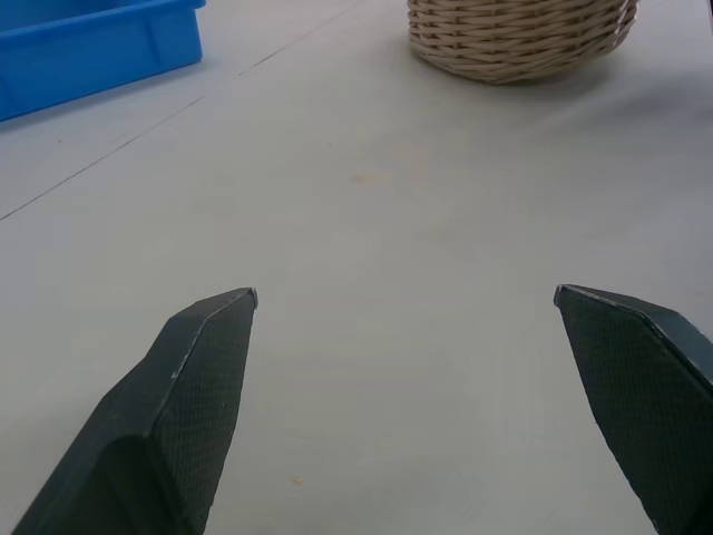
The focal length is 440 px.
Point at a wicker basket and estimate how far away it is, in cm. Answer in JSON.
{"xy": [518, 38], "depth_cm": 32.9}
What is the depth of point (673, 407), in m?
0.065
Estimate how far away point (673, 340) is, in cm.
6.7
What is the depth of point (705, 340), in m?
0.067
